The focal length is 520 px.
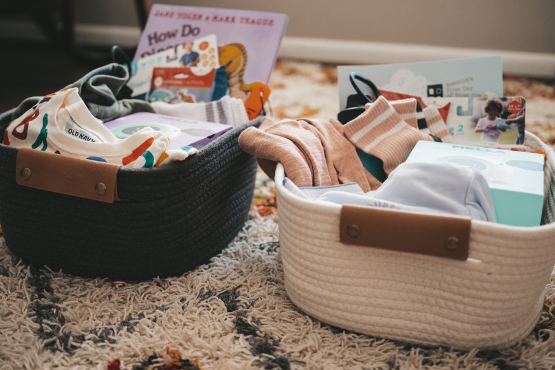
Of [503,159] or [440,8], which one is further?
[440,8]

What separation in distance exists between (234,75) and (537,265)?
0.68 m

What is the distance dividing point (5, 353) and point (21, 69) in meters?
1.53

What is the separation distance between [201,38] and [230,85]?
141mm

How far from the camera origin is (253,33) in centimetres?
110

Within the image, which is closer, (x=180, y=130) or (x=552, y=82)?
(x=180, y=130)

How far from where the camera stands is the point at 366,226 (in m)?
0.63

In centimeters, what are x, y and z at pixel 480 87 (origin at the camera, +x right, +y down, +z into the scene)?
(36, -17, 92)

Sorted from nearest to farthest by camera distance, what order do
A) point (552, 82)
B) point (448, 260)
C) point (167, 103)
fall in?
1. point (448, 260)
2. point (167, 103)
3. point (552, 82)

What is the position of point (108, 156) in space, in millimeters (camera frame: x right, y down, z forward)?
(-244, -41, 749)

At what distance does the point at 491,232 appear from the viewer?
1.95ft

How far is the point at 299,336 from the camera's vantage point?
0.70m

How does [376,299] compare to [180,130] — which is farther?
[180,130]

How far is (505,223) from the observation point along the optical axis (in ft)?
2.18

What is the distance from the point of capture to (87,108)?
79cm

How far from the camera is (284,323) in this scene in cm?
73

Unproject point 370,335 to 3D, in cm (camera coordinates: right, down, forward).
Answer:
(13, 20, 70)

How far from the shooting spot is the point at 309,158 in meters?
0.78

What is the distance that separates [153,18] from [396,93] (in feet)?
1.91

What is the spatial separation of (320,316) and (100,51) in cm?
175

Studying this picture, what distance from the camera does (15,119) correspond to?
83 cm

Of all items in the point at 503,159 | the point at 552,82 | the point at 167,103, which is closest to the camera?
the point at 503,159

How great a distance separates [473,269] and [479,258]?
0.05ft
